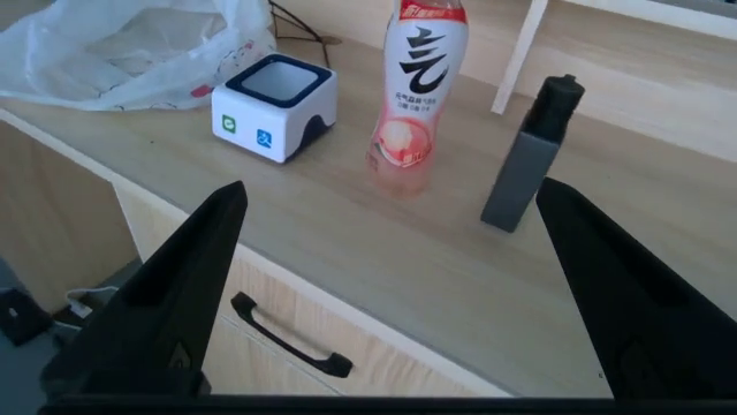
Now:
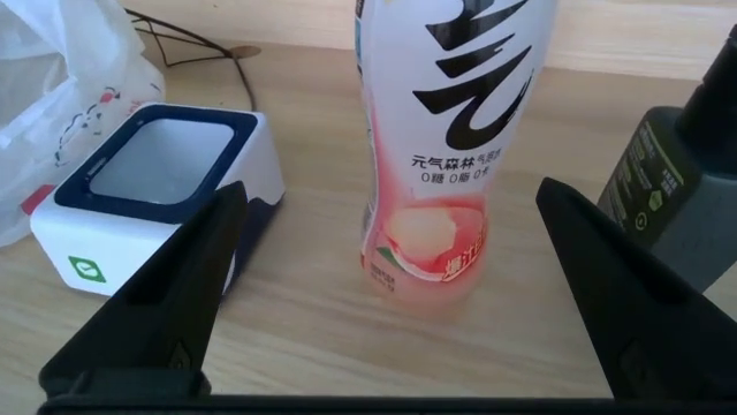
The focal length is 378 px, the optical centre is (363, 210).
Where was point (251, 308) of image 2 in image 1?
[302, 168]
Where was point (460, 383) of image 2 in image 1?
[397, 221]
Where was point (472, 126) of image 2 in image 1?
[420, 82]
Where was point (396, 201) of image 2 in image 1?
[386, 116]
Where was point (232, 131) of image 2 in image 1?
[317, 76]
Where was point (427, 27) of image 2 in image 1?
[407, 37]
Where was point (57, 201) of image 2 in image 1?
[226, 85]
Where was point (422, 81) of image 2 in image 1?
[402, 58]
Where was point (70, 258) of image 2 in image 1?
[223, 116]
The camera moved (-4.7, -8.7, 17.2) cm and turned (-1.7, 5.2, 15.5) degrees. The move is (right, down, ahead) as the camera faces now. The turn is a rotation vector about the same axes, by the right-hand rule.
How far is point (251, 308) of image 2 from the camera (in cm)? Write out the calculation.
Match in image 1: (302, 168)
Lens distortion: small
With the camera's turn undone = (302, 168) rotated by (1.7, -5.2, -15.5) degrees = (256, 179)
Disparity in y = 179 - 308 = -129 px
Pixels from centre = 179 - 210 = -31 px
Depth = (focal length * move down - pixels from centre * move ahead) / disparity = (378 * (-8.7) - (-31) * 17.2) / (-129) = (-3288.6 - (-533.2)) / (-129) = -2755.4 / (-129) = 21.4 cm
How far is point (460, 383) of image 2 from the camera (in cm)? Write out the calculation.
Match in image 1: (397, 221)
Lens distortion: small
With the camera's turn undone = (397, 221) rotated by (1.7, -5.2, -15.5) degrees = (363, 205)
Disparity in y = 205 - 383 = -178 px
Pixels from centre = 205 - 210 = -5 px
Depth = (focal length * move down - pixels from centre * move ahead) / disparity = (378 * (-8.7) - (-5) * 17.2) / (-178) = (-3288.6 - (-86)) / (-178) = -3202.6 / (-178) = 18.0 cm
